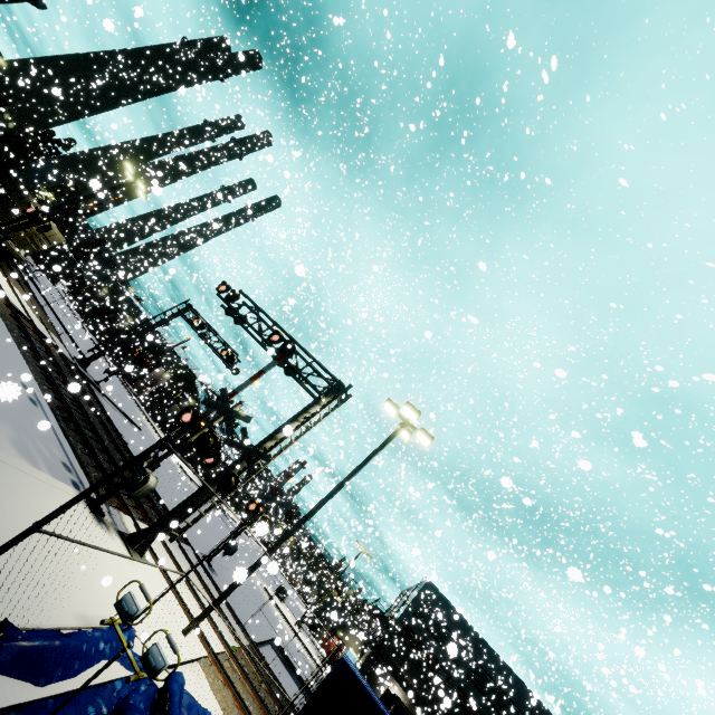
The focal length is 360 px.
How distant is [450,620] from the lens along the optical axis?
44406mm

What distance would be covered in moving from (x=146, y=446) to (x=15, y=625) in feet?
95.3

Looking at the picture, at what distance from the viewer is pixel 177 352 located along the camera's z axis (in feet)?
187

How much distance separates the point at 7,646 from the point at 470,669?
5280 cm

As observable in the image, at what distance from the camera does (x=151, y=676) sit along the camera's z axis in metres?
4.23

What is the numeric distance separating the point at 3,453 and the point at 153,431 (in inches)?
1583

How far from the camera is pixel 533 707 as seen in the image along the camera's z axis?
131ft

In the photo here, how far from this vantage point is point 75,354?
2731 centimetres

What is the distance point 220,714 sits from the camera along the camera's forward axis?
30.7ft

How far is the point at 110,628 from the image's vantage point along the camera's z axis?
7074 millimetres

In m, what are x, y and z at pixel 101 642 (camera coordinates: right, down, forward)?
(-4.54, 5.05, 6.33)

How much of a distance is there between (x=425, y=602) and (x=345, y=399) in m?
43.2

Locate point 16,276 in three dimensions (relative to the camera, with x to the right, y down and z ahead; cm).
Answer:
(-942, -224, 987)

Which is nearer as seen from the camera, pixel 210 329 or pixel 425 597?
pixel 210 329

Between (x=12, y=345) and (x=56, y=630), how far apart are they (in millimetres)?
14744

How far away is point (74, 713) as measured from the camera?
522 centimetres

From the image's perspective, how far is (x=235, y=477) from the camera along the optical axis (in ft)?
39.2

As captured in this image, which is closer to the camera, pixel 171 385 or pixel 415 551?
pixel 415 551

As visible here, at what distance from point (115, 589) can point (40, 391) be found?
1033 centimetres

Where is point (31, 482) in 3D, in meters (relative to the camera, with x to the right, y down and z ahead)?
(-7.58, 2.90, 8.32)

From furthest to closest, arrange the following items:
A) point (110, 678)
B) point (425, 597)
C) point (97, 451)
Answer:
point (425, 597) → point (97, 451) → point (110, 678)

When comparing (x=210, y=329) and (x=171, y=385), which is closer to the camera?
(x=210, y=329)

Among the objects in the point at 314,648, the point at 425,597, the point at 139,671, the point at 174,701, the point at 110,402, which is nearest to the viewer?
the point at 139,671
